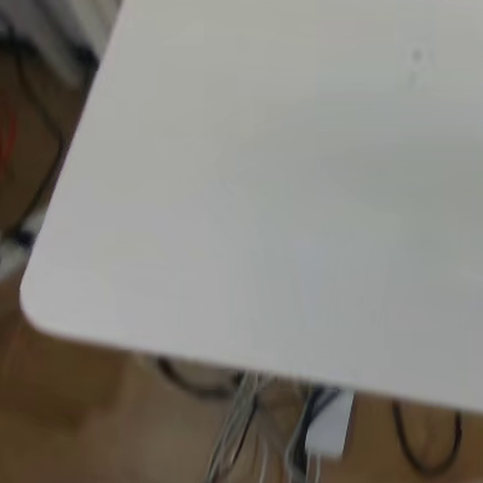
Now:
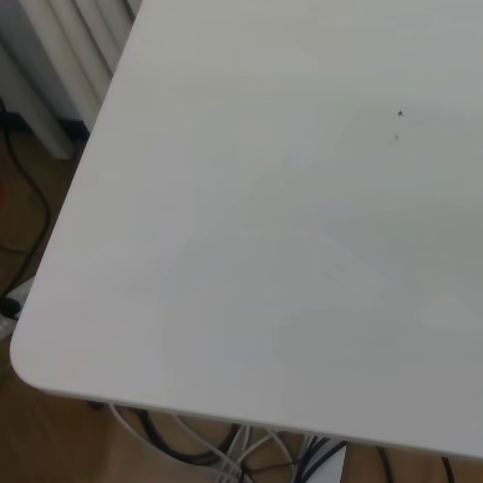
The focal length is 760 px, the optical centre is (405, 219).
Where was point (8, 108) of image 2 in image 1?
[17, 34]
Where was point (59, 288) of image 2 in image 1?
[68, 230]
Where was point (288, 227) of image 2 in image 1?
[300, 175]
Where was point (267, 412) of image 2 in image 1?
[276, 362]
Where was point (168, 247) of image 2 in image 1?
[178, 192]
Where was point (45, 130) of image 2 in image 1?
[57, 61]
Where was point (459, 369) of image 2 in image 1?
[471, 325]
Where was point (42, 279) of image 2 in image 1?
[52, 221]
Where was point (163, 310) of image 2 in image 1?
[173, 256]
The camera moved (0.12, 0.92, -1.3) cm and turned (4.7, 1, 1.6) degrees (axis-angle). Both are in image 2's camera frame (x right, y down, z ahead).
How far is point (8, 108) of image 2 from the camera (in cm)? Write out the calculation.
In image 1: (17, 34)
Lens distortion: too large to triangulate
Depth by eye ≈ 128.3 cm
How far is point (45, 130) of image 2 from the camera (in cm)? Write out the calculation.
In image 1: (57, 61)
Lens distortion: small
Corrected for the turn = (57, 61) rotated by (-4.7, -1, -1.6) degrees = (42, 134)
Shift in y = 134 - 130 = 4 px, too small to triangulate
Depth by eye ≈ 123.4 cm
